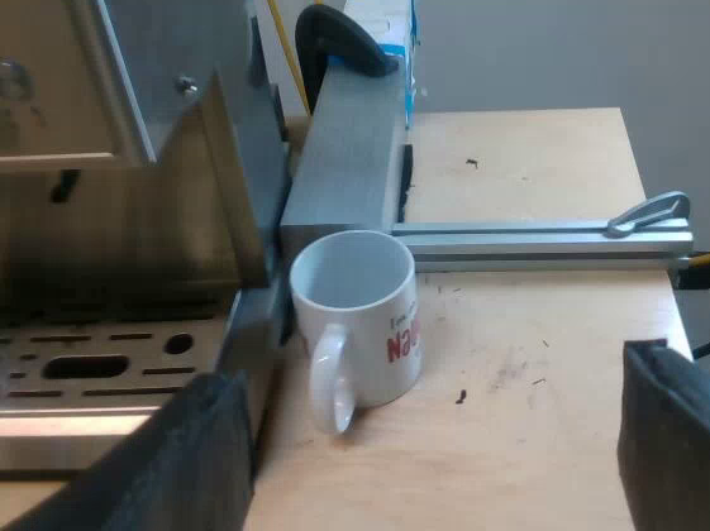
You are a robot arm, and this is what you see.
<question>Set the gripper width for the white mug: how wide is it in meters? Roughly is fine. Leave out the unit.</question>
<answer>0.07</answer>
<question>how far is it the drip tray at [101, 367] to the white mug at [361, 317]
Answer in meters. Roughly is fine. Leave out the unit.</question>
<answer>0.18</answer>
<question>The drip tray is how far from the camera in meters? Roughly is fine. Leave out the unit.</question>
<answer>0.51</answer>
<question>Depth estimate for the white mug, please. Answer in meters. Roughly is fine. Leave out the unit.</question>
<answer>0.48</answer>
